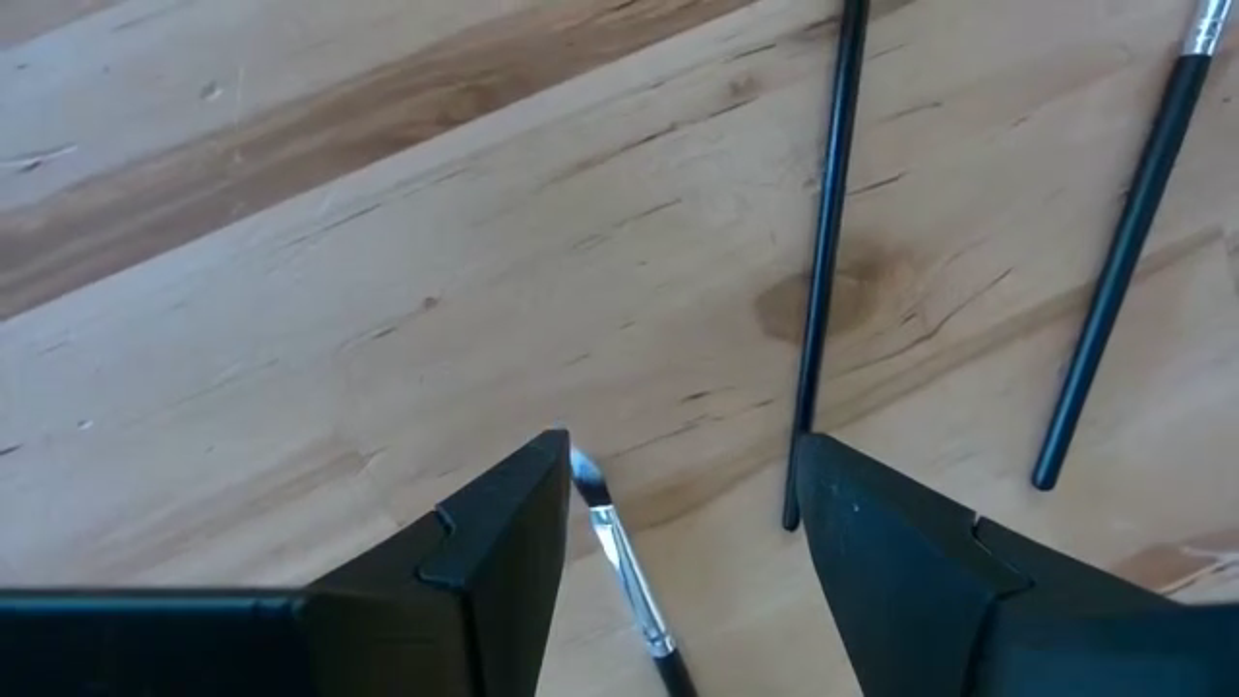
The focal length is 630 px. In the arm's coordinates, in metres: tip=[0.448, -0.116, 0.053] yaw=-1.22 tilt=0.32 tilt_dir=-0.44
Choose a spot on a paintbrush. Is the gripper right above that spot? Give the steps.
Paintbrush: at (587, 475)
Where the gripper would land: (635, 421)
Error right in the picture ≈ -0.011 m
Error up in the picture ≈ -0.012 m
Picture right, in the arm's axes = (cos(yaw), sin(yaw)) = (cos(-1.22), sin(-1.22)) = (0.344, -0.939)
Picture up, in the arm's axes = (-sin(yaw), cos(yaw)) = (0.939, 0.344)
Move = error right × picture right + error up × picture up = -0.011 × (0.344, -0.939) + (-0.012) × (0.939, 0.344) = (-0.015, 0.006) m
Target = tip + move = (0.448, -0.116) + (-0.015, 0.006) = (0.433, -0.110) m
Length of the move = √((-0.015)² + 0.006²) = 0.016 m
Lined up (within 0.02 m)? 0.016 < 0.02, so yes
